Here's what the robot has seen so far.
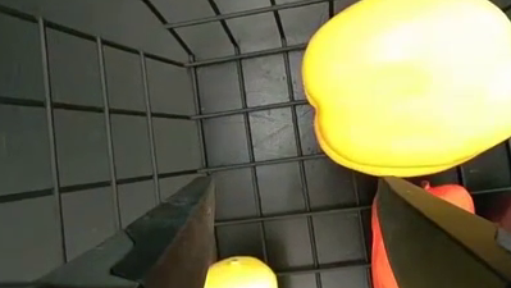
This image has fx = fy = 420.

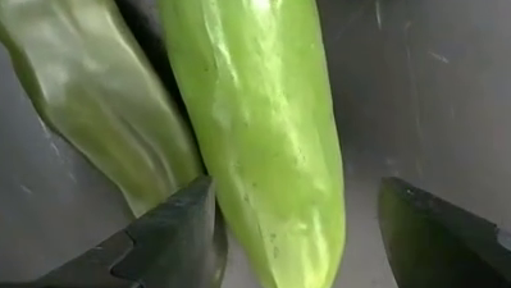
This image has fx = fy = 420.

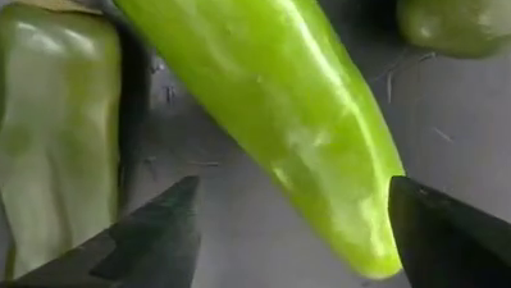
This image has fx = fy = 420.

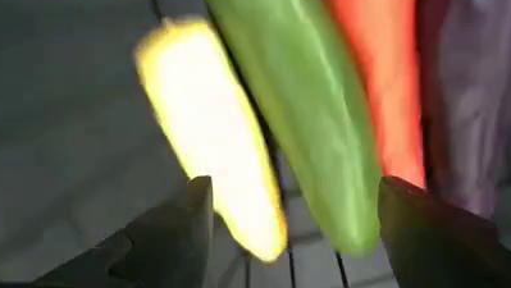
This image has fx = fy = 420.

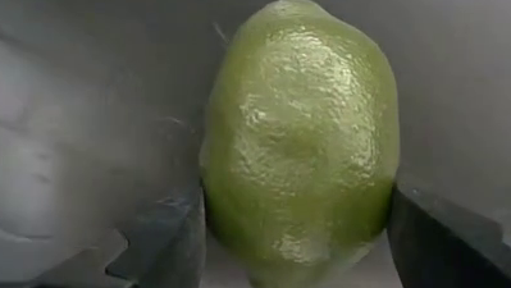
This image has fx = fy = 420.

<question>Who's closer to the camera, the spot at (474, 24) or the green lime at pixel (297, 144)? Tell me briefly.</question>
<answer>The green lime at pixel (297, 144) is nearer the lens.</answer>
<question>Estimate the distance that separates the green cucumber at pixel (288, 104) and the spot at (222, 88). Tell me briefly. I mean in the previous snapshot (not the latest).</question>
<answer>Somewhere around 3.1 centimetres.</answer>
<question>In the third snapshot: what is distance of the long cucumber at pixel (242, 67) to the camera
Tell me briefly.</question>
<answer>11.8 centimetres.</answer>
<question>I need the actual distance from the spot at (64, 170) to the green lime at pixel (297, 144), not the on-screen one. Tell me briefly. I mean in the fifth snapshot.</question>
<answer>About 9.9 centimetres apart.</answer>
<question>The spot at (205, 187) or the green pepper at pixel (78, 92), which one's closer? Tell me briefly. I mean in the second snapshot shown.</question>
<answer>Should be the spot at (205, 187).</answer>
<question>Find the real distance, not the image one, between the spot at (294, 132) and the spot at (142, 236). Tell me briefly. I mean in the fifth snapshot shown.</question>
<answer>Looks like 4.0 centimetres.</answer>
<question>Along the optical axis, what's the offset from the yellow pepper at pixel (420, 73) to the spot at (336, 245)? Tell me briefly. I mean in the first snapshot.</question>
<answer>by 7.7 centimetres</answer>
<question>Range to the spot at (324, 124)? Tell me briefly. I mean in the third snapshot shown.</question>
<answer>Roughly 12.4 centimetres from the viewpoint.</answer>
